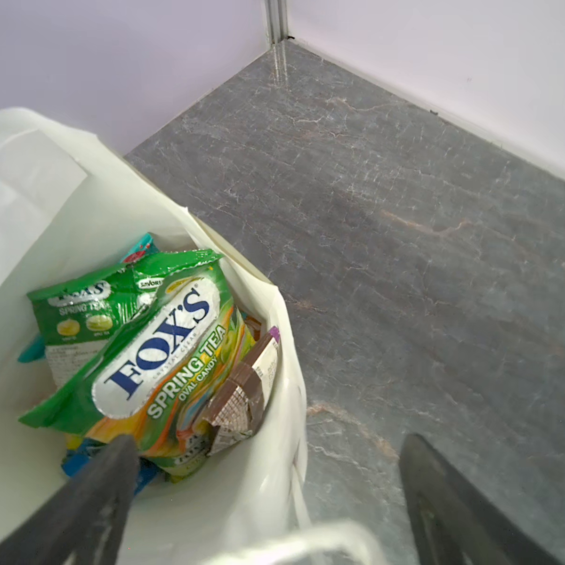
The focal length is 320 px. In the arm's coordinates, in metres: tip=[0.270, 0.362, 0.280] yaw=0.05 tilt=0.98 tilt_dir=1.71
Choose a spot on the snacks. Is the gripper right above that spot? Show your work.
Snacks: at (163, 352)
Where the gripper would land: (300, 457)
Offset right in the image ≈ -0.074 m
Offset up in the image ≈ 0.054 m
Image right, in the arm's axes = (cos(yaw), sin(yaw)) = (cos(0.05), sin(0.05)) = (0.999, 0.050)
Image up, in the arm's axes = (-sin(yaw), cos(yaw)) = (-0.050, 0.999)
Move = offset right * image right + offset up * image up = -0.074 * (0.999, 0.050) + 0.054 * (-0.050, 0.999) = (-0.077, 0.050) m
New position = tip + move = (0.270, 0.362) + (-0.077, 0.050) = (0.193, 0.412) m
Length of the move = sqrt((-0.077)^2 + 0.050^2) = 0.092 m
Lined up (within 0.02 m)? 0.092 >= 0.02, so no
